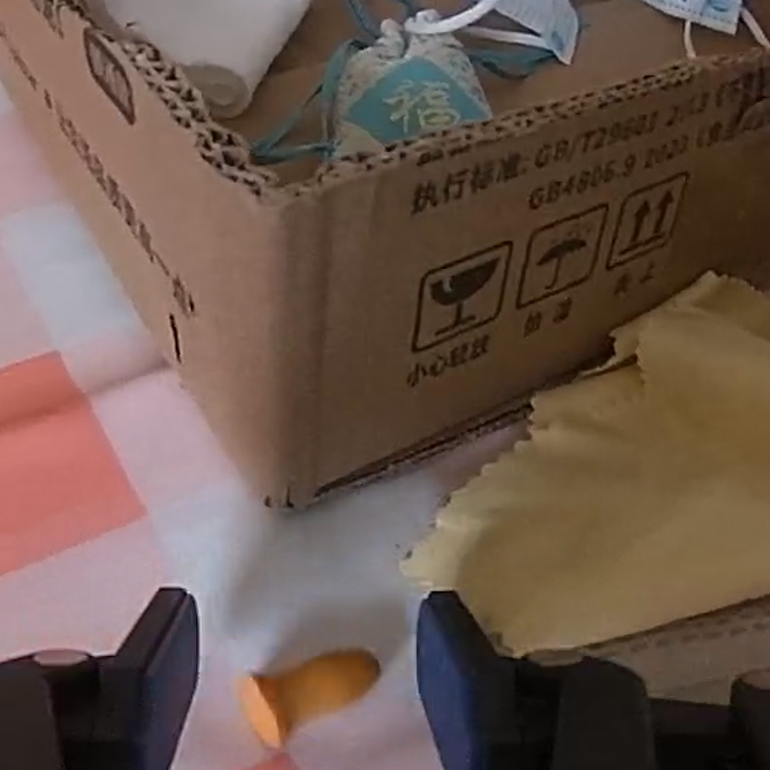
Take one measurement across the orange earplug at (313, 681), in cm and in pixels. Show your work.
Physical size ≈ 2.4 cm
Opposite edges: (249, 720), (364, 651)
Size in pixels = √((364 − 249)² + (720 − 651)²) = 134 px
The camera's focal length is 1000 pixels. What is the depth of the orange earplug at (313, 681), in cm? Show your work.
Distance = focal length × physical size ÷ size in pixels = 1000 × 2.4 ÷ 134 = 17.9 cm
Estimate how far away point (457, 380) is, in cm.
19.5
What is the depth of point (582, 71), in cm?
29.3
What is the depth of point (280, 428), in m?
0.178
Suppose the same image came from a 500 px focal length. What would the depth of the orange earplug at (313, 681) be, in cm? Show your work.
Distance = focal length × physical size ÷ size in pixels = 500 × 2.4 ÷ 134 = 9.0 cm
